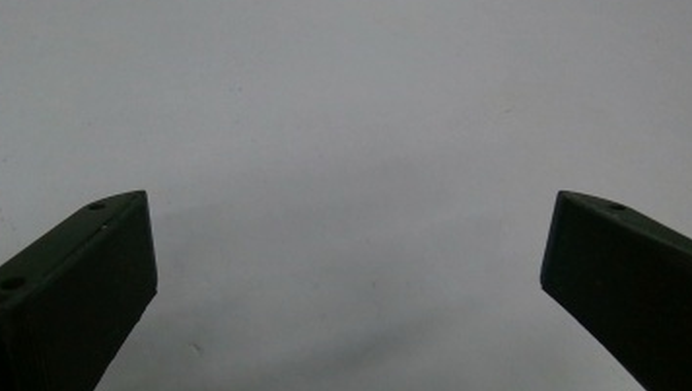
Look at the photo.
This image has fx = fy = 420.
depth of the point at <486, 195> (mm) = 152
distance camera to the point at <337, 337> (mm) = 118
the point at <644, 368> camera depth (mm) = 75
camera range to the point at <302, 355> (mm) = 113
